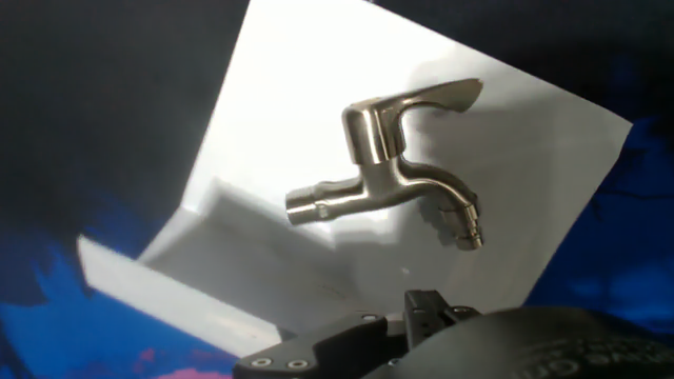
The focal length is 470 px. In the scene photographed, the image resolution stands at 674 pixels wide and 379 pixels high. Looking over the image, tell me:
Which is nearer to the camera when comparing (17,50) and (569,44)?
(569,44)

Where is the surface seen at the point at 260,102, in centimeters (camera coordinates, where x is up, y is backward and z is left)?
(4.9, -26.4, 4.6)

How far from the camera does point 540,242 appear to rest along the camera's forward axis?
274 millimetres

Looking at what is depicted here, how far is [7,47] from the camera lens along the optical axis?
268 mm

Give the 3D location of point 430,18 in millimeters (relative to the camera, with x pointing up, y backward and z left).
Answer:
(89, -246, -45)

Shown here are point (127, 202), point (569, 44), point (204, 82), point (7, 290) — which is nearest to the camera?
point (569, 44)

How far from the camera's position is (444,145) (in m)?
0.262

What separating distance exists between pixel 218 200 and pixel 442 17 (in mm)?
161

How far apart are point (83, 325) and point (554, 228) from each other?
300 millimetres

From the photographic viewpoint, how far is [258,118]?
26.7 cm

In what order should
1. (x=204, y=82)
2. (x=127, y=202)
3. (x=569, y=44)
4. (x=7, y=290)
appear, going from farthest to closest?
(x=7, y=290), (x=127, y=202), (x=204, y=82), (x=569, y=44)

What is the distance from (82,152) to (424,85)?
20.1 centimetres

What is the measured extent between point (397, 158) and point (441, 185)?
0.028m

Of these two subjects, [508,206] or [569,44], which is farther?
[508,206]

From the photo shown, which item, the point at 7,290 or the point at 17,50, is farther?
the point at 7,290

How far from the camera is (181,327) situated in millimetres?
308

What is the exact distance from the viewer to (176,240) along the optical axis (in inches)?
11.46

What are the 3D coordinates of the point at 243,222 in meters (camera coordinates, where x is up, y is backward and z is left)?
(-0.019, -0.284, 0.060)

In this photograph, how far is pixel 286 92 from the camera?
0.857ft

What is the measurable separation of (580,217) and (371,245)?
0.390 feet

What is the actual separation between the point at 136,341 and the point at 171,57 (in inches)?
7.23

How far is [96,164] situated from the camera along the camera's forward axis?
28.2 cm

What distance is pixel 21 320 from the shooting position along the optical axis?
31.5 cm
